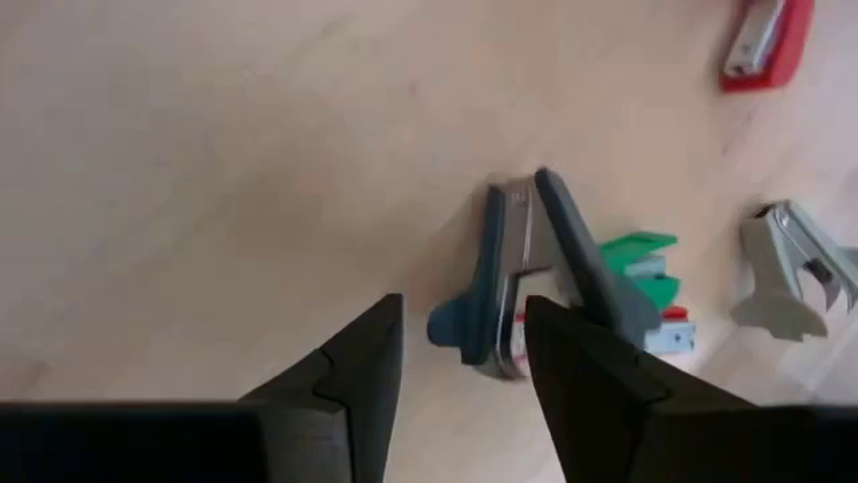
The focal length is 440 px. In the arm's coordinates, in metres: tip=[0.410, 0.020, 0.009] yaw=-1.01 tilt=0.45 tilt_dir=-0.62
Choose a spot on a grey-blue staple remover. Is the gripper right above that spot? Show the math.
Grey-blue staple remover: at (518, 275)
Going straight down, the gripper lands at: (434, 293)
Offset right in the image ≈ 0.018 m
Offset up in the image ≈ 0.008 m
Image right, in the arm's axes = (cos(yaw), sin(yaw)) = (cos(-1.01), sin(-1.01)) = (0.532, -0.847)
Image up, in the arm's axes = (-sin(yaw), cos(yaw)) = (0.847, 0.532)
Move = offset right × image right + offset up × image up = 0.018 × (0.532, -0.847) + 0.008 × (0.847, 0.532) = (0.016, -0.011) m
Goal = tip + move = (0.410, 0.020) + (0.016, -0.011) = (0.426, 0.009) m
Length of the move = √(0.016² + (-0.011)²) = 0.019 m
Lined up (within 0.02 m)? 0.019 < 0.02, so yes
